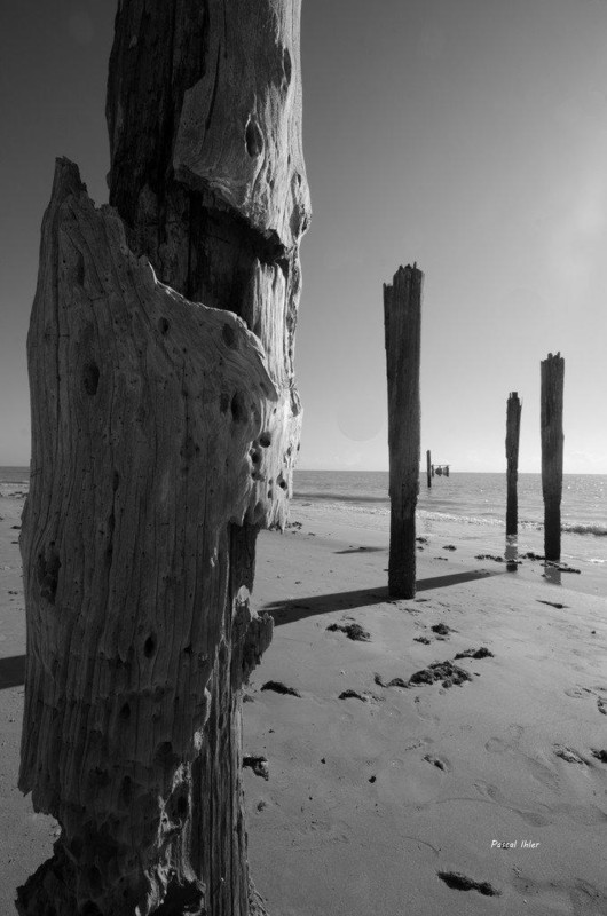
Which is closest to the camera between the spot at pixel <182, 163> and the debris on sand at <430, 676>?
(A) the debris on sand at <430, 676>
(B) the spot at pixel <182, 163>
(B) the spot at pixel <182, 163>
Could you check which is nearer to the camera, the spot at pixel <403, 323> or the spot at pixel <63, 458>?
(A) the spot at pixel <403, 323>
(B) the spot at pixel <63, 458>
(B) the spot at pixel <63, 458>
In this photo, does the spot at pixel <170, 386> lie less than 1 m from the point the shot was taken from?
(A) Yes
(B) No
(B) No
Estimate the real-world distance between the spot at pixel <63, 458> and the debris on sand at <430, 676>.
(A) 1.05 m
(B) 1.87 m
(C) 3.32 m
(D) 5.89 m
(C) 3.32 m
